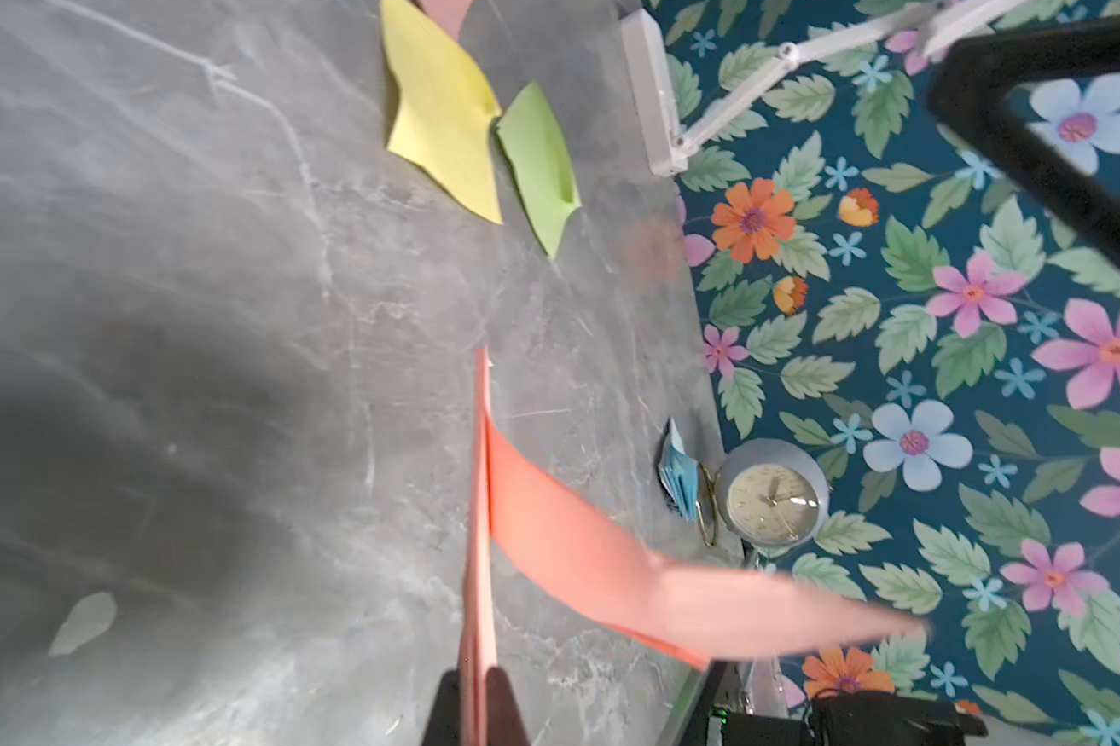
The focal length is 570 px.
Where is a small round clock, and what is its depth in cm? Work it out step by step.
Pixel: (770, 477)
Opposite edges: (738, 533), (806, 452)
Size in pixels = sqrt((806 - 738)^2 + (533 - 452)^2) = 106 px
Real size: about 8.8 cm
Depth = focal length * real size / size in pixels = 570 * 8.8 / 106 = 47.3 cm
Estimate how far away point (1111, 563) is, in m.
0.524
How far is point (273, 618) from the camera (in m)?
0.152
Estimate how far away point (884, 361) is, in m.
0.606
